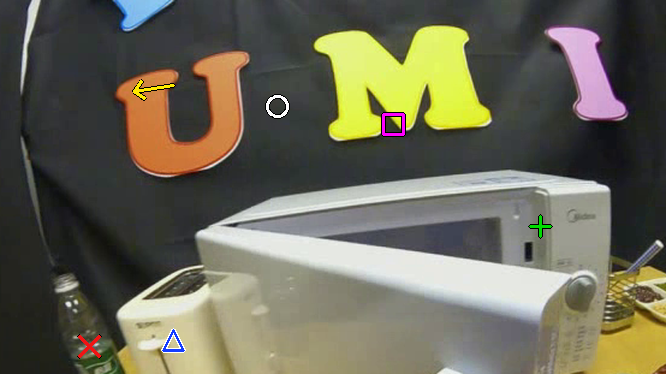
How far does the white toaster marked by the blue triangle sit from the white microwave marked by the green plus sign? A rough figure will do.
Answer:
41 cm.
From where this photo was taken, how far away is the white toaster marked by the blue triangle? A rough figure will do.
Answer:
37 cm.
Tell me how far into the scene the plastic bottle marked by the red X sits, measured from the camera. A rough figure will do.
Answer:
35 cm.
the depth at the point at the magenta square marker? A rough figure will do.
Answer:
80 cm.
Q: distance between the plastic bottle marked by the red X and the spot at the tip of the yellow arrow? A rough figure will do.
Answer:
64 cm.
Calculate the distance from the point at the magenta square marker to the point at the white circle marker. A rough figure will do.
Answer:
24 cm.
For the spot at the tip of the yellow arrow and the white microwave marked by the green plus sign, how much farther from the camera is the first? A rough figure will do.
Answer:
44 cm.
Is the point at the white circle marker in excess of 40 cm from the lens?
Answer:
Yes.
